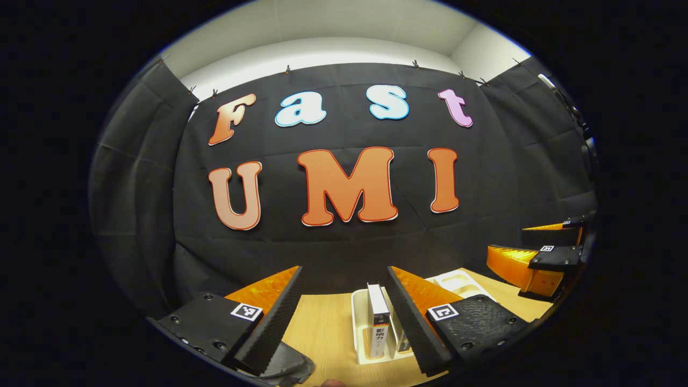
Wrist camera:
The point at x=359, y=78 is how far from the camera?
675 millimetres

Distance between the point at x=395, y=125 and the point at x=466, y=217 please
602 millimetres

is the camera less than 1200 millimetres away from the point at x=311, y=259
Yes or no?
yes

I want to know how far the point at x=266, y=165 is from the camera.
665 millimetres

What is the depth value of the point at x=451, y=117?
683 millimetres

